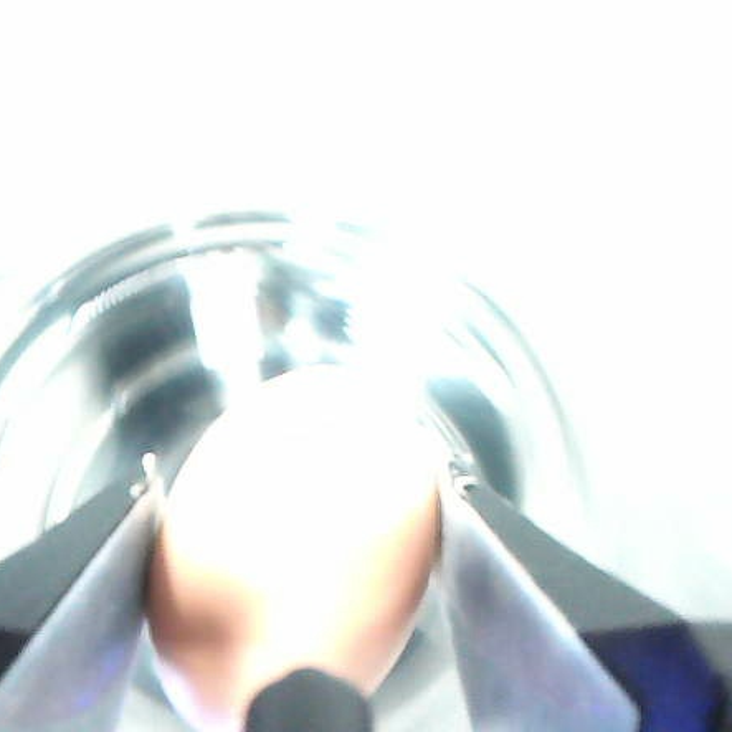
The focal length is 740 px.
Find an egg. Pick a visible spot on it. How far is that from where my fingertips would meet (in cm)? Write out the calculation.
Where the fingertips would meet: pixel (295, 477), depth ≈ 13.4 cm
Egg: pixel (294, 549), depth ≈ 10.5 cm
Forward = object depth - fingertip depth = 10.5 - 13.4 = -2.9 cm
Right of the fingertips ≈ 0.0 cm
Down from the fingertips ≈ 0.5 cm
Total distance = sqrt(forward^2 + right^2 + down^2) = sqrt((-2.9)^2 + 0.0^2 + 0.5^2) = 2.9 cm
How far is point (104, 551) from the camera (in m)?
0.101
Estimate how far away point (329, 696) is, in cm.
8.0
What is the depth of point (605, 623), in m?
0.082
